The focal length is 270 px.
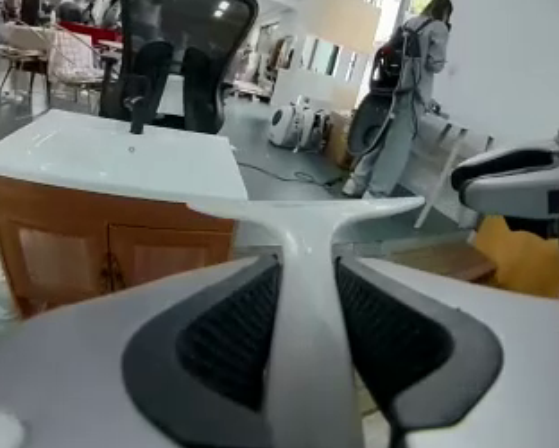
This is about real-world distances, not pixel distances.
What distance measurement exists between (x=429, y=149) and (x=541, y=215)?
214.7 cm

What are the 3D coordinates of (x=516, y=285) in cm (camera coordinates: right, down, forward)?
(161.0, 55.5, 158.5)

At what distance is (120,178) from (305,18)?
306.3 centimetres

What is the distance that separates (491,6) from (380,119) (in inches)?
64.07

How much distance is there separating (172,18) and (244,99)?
163.80 inches

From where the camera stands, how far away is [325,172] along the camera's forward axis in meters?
2.351

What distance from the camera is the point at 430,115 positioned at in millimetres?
1818

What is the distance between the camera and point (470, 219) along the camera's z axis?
1911 millimetres

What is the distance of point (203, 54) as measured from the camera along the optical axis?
923 millimetres

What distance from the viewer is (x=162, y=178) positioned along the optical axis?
1.987 feet

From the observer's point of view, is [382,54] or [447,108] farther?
[447,108]

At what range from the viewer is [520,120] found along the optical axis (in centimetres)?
146.3

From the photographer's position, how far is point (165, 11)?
28.86 inches

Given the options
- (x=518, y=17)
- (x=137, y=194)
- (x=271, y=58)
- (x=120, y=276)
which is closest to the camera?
(x=137, y=194)

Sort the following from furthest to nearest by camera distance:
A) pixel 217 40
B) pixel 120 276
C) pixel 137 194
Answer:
pixel 217 40
pixel 120 276
pixel 137 194

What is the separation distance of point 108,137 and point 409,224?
5.917 feet

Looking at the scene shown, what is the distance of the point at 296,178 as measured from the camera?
6.870 feet

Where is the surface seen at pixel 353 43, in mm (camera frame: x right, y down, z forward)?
(930, -2193, 2763)

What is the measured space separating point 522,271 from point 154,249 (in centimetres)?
216.1

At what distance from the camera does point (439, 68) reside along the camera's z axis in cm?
136.0

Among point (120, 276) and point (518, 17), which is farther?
point (518, 17)

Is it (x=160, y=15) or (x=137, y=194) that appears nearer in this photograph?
(x=137, y=194)

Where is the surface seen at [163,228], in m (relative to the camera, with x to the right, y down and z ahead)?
(-0.260, 0.019, 0.613)
